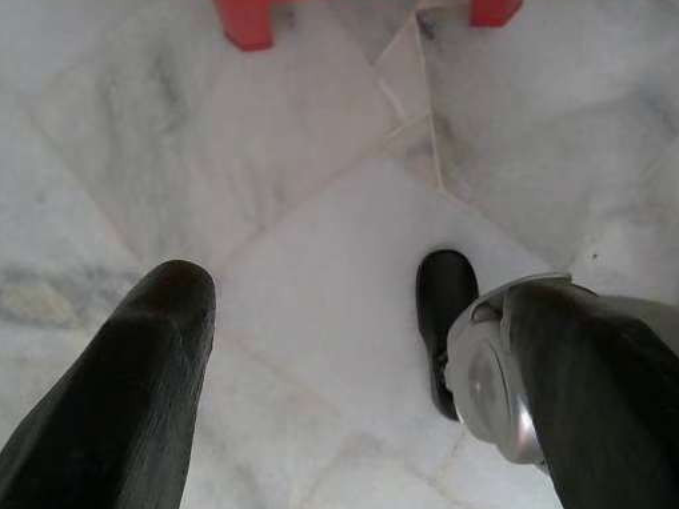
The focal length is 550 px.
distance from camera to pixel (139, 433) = 2.4 in.
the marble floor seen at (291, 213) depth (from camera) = 25.3 in.
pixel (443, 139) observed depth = 24.8 in.
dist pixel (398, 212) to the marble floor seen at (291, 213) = 4.9 in.
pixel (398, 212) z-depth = 25.0 in.
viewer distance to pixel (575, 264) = 24.6 in.
